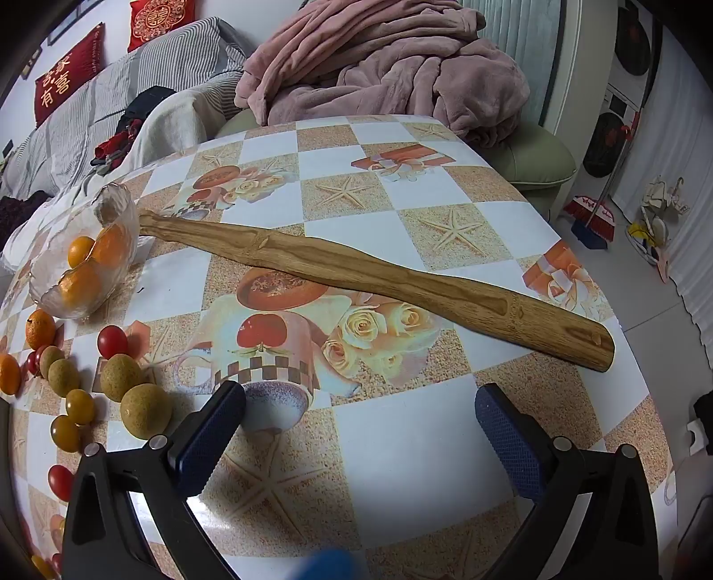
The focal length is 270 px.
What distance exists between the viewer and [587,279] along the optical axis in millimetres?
149

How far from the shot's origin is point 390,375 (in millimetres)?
119

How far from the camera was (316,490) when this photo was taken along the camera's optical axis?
8.9 centimetres

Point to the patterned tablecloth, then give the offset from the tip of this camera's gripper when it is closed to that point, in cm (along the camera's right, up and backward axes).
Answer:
[400,469], offset (1.7, -3.0, 3.6)

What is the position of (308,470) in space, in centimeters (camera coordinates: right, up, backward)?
(-2.0, -6.6, -9.4)

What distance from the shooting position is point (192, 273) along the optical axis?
0.16 metres

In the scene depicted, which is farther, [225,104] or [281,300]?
[225,104]

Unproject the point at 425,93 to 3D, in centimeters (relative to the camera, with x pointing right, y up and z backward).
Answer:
(11.7, 37.3, -37.1)

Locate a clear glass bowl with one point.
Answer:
(59, 292)

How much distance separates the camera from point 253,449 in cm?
9.7

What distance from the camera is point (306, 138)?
0.27 m

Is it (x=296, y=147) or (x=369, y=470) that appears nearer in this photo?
(x=369, y=470)

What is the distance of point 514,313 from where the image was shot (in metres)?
0.12

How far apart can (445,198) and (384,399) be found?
163 mm

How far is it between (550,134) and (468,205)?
69.6cm

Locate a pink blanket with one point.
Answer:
(382, 67)

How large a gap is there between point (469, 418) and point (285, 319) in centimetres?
9.9

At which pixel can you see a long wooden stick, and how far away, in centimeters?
[357,268], 14.2 centimeters

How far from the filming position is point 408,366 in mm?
121

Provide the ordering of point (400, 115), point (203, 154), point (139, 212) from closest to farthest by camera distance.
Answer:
point (139, 212) → point (203, 154) → point (400, 115)

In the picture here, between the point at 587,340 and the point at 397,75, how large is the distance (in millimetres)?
521
